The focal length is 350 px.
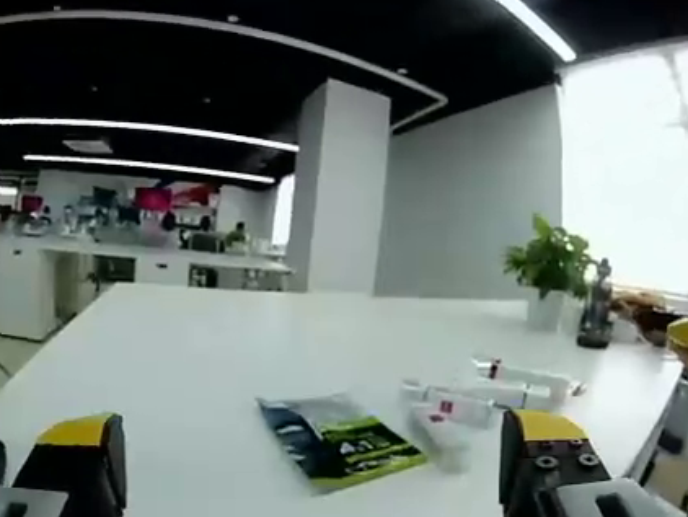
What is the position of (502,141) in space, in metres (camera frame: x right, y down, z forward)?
(1.457, -1.043, 2.765)

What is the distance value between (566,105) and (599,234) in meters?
1.054

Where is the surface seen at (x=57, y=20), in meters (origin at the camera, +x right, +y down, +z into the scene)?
(-2.409, -2.135, 1.664)

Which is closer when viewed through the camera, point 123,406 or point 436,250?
point 123,406

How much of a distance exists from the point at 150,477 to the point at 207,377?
21.8 centimetres

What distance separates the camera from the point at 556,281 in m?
0.983

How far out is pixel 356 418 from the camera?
0.349 meters

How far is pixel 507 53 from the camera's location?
2273mm

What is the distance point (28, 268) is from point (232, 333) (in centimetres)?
222.9

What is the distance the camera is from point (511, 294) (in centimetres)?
260.3

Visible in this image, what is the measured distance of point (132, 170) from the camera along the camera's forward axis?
4566 mm

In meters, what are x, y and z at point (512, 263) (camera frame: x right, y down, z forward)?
(0.622, 0.017, 1.164)

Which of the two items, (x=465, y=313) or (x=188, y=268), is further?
(x=188, y=268)

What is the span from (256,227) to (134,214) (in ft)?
6.088

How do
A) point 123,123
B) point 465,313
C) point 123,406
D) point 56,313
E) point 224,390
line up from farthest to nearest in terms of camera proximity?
point 123,123 > point 56,313 > point 465,313 > point 224,390 > point 123,406

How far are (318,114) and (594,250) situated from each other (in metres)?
2.636

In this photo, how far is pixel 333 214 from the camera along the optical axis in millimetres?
3041

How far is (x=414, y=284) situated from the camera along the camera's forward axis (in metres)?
3.758

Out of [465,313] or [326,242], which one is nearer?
[465,313]

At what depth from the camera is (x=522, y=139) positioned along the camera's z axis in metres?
2.561

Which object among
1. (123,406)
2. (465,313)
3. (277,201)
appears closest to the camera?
(123,406)

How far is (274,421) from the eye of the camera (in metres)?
0.316

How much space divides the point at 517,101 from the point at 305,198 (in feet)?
7.170
